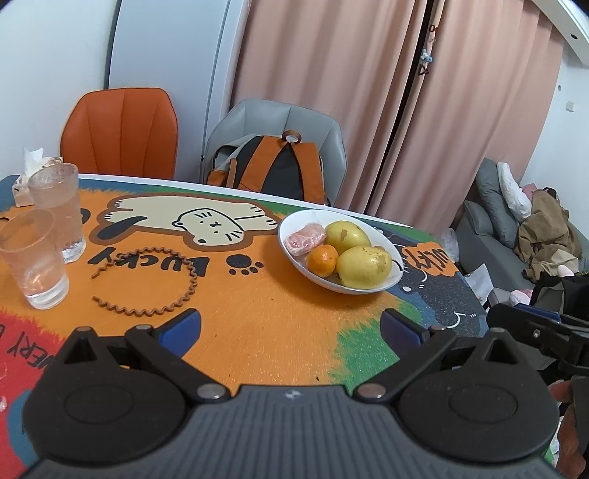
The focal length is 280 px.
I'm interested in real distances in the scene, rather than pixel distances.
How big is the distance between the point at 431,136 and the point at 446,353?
1.834 metres

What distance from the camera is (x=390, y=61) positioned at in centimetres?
124.2

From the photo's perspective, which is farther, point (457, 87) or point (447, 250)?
point (447, 250)

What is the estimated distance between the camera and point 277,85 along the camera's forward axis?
1.353 m

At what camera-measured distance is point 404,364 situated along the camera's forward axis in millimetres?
71

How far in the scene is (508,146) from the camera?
5.332 ft

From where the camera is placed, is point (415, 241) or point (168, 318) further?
point (415, 241)

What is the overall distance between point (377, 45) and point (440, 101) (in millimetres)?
531

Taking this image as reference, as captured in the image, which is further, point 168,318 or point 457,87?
point 457,87

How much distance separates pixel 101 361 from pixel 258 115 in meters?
0.944

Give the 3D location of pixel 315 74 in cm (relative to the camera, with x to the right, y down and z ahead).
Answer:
(13.2, -95.2, 131.1)

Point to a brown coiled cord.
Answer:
(194,282)

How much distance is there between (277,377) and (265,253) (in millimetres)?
208

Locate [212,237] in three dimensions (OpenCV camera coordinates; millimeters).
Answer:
(-127, -13, 426)

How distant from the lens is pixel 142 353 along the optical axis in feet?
0.235

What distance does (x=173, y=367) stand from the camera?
6.7cm

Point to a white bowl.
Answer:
(396, 264)

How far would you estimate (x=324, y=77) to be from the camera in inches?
51.75

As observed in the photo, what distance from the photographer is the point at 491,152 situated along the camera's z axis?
5.472 feet

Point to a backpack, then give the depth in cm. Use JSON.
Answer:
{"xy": [272, 170], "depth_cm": 79.3}
